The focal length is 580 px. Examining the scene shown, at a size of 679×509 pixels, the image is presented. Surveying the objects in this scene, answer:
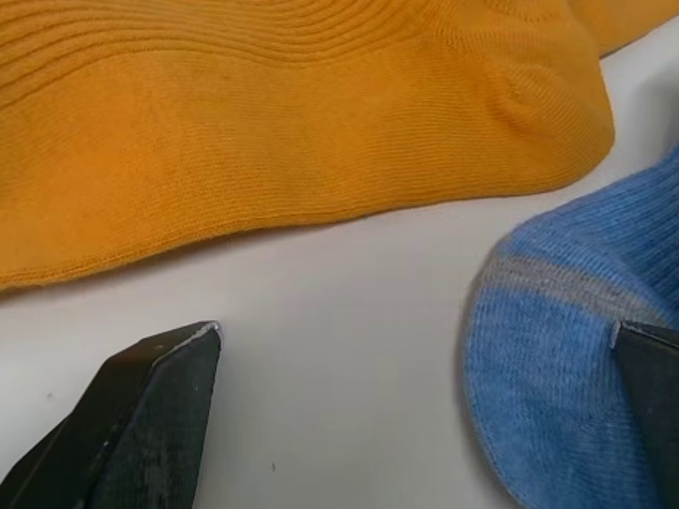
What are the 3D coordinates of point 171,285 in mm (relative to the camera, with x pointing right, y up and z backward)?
(-32, -6, -110)

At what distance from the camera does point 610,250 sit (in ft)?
0.37

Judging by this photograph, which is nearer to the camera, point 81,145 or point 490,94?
point 81,145

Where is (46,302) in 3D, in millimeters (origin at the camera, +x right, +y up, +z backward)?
(-53, -9, -105)

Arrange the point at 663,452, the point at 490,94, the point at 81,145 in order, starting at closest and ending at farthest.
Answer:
1. the point at 663,452
2. the point at 81,145
3. the point at 490,94

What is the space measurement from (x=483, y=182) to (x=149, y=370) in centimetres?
8.4

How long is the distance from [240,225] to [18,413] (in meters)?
0.05

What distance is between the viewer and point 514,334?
0.11 metres

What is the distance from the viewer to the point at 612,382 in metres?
0.10

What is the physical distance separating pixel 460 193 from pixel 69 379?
0.09m

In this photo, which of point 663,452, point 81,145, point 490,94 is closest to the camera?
point 663,452

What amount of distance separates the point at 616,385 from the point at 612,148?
0.08 metres

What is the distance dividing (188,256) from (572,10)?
13.1 cm

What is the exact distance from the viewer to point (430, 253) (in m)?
0.12

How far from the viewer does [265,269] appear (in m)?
0.12

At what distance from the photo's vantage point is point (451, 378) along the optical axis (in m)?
0.11

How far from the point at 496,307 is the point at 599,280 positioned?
2.0 cm

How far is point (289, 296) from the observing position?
0.11 meters

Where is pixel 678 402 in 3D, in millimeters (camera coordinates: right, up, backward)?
(49, -21, -79)

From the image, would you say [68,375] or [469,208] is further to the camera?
[469,208]

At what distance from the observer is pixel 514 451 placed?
0.10 meters

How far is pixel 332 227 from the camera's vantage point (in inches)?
4.80
